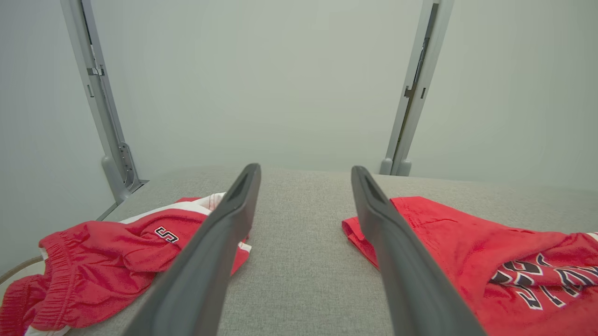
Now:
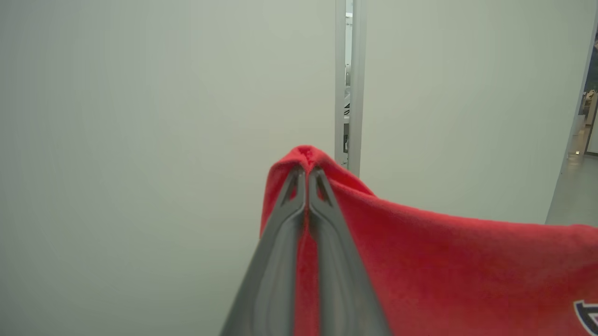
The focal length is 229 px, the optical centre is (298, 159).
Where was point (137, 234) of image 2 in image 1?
[223, 81]
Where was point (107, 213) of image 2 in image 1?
[203, 56]
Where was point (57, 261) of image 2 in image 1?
[163, 94]
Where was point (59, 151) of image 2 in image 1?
out of view
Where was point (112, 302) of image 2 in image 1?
[199, 139]
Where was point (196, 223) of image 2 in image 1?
[271, 78]
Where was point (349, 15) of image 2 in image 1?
out of view
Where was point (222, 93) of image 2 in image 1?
out of view
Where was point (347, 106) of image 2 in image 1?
out of view
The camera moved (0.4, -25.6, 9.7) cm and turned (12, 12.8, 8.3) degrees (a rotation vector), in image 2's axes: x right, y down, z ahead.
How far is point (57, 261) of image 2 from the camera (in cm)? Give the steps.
In image 1: (163, 94)
Lens distortion: too large to triangulate
Estimated depth: about 56.0 cm
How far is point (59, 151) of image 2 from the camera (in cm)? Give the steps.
In image 1: out of view, so can't triangulate
Estimated depth: about 50.6 cm
